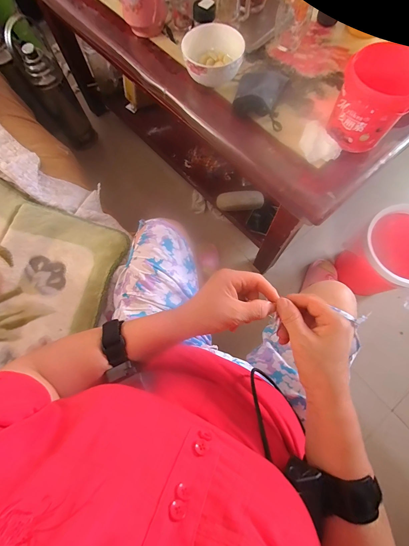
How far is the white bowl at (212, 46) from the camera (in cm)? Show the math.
Edge pixels: (212, 22), (212, 88)
Real span ≈ 14.2 cm
Apparent span = 88 - 22 = 66 px
Focal length ≈ 260 px
Distance from the camera = focal length * real span / apparent span = 260 * 14.2 / 66 = 55.9 cm
